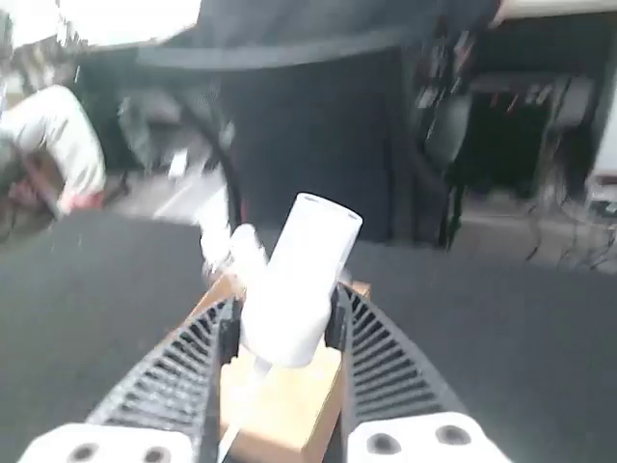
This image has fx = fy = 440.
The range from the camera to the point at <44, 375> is 44 cm.
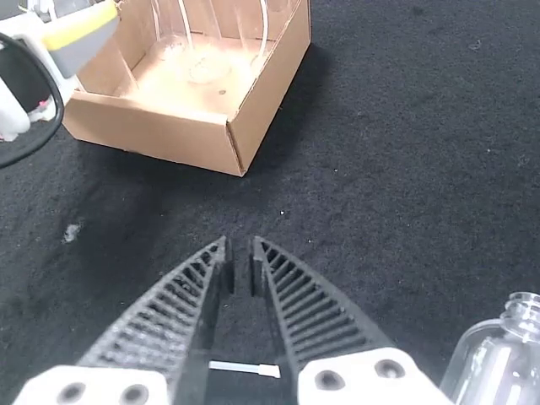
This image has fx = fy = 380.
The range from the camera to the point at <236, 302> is 21 cm.
